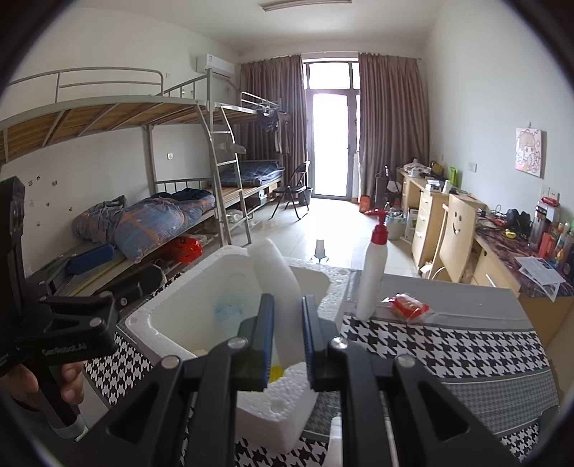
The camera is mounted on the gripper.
The camera sees pixel (336,73) at a depth of 2.90 m.
The distance of pixel (155,238) from pixel (169,176) is about 1.69 m.
The photo places pixel (339,249) at a depth of 2.23 m.
Pixel (169,176) lies at roughly 2.47 m from the camera.
Straight-line distance, pixel (339,249) to pixel (336,73): 3.12 m.
Of pixel (155,238) and pixel (456,157), the one with the larger depth is pixel (456,157).
Of pixel (215,73) and pixel (172,203), the more remote from the camera is pixel (215,73).
The direct distance between pixel (215,73) and pixel (172,203) works out to 2.80 m.
